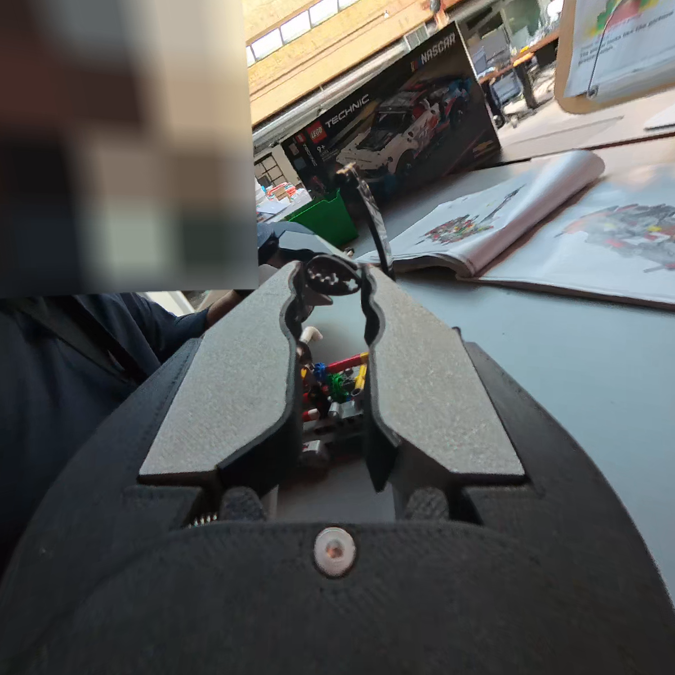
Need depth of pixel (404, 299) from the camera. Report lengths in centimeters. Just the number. 11.2
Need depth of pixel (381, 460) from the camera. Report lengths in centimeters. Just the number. 7.7
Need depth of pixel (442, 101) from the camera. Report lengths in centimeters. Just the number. 72.4
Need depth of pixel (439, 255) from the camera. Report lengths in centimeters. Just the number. 35.2
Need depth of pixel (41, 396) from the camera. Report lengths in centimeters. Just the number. 25.6
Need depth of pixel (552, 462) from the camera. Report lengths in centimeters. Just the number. 6.9
